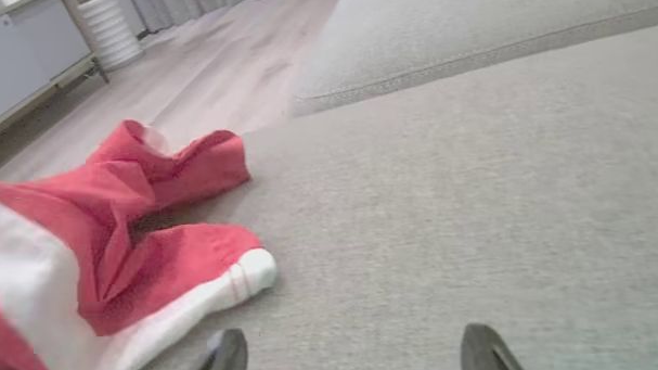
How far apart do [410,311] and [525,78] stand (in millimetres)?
192

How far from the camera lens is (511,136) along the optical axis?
0.815 feet

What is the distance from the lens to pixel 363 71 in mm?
567

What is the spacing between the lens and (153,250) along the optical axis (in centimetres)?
23.3

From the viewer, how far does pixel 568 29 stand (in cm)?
49.3

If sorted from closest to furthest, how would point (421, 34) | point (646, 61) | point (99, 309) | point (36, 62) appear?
point (99, 309) → point (646, 61) → point (421, 34) → point (36, 62)

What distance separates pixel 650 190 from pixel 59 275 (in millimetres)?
210

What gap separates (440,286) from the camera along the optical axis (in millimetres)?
177

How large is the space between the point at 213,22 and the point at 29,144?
147.4 cm

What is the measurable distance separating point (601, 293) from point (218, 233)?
0.496ft

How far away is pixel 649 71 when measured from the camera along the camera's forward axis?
0.876 feet

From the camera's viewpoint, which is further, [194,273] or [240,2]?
[240,2]

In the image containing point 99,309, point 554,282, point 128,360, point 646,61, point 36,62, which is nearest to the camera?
point 554,282

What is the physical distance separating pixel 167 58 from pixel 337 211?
3048mm

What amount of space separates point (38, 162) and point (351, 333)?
2306mm

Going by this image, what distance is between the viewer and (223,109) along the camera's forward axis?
190.1cm

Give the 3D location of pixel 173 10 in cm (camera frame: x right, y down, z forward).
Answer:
(-105.1, -115.9, 399.2)

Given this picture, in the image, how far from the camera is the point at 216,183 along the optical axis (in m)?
0.295

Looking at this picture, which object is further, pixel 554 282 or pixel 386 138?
pixel 386 138

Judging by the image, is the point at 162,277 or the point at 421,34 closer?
the point at 162,277

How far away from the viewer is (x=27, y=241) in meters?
0.196

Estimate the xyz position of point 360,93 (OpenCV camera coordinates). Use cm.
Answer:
(3.1, -8.7, 56.0)

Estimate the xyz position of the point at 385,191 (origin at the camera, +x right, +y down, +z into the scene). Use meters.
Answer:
(0.025, 0.003, 0.242)
